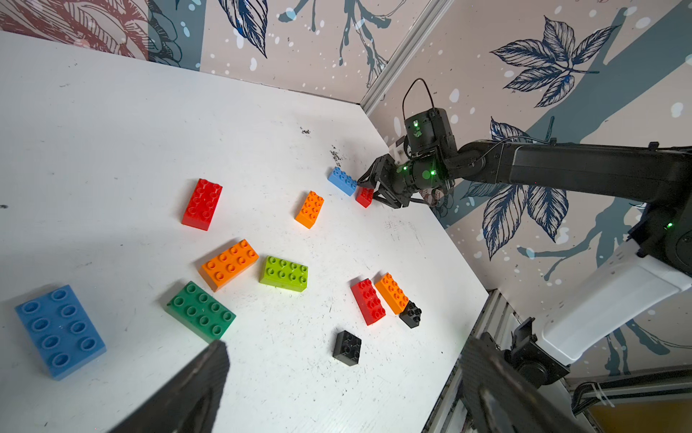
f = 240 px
If horizontal pixel positions are counted from the image's right edge, is the dark green brick at (200, 311)'s value smaller or larger than the gripper's?
Options: larger | smaller
larger
To slip past the orange brick at (229, 262) without contact, should the gripper travel along the right or left part of the frame?
Options: right | left
right
